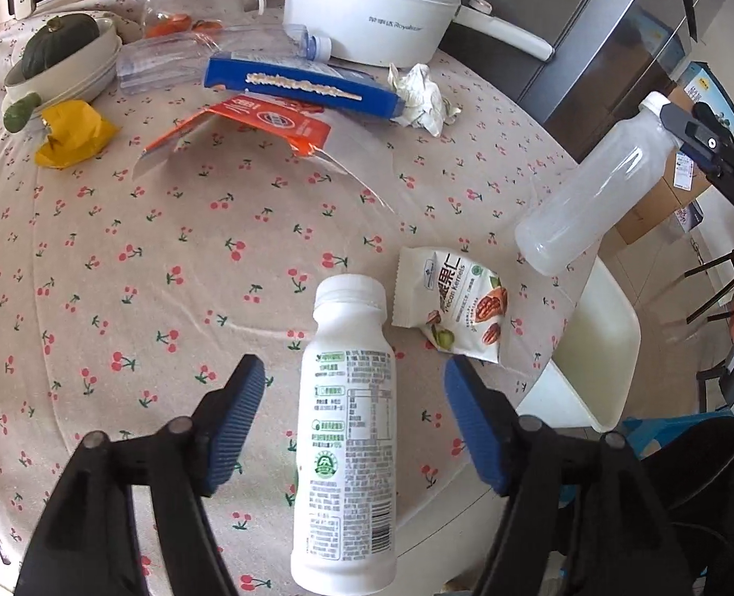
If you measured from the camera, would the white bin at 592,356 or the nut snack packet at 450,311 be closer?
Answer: Between the white bin at 592,356 and the nut snack packet at 450,311, the lens is nearest to the nut snack packet.
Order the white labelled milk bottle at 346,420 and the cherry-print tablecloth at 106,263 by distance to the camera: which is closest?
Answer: Of the white labelled milk bottle at 346,420 and the cherry-print tablecloth at 106,263, the one in front from the camera's view is the white labelled milk bottle.
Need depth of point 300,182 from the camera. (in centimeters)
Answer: The range from the camera to point 300,182 is 23.1 centimeters.
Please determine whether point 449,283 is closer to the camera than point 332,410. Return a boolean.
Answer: false
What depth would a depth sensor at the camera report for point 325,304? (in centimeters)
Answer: The picture puts point 325,304 at a depth of 15.4 centimeters.
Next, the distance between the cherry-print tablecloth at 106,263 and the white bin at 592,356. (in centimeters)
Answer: The distance from the cherry-print tablecloth at 106,263 to the white bin at 592,356 is 63.5 centimeters.
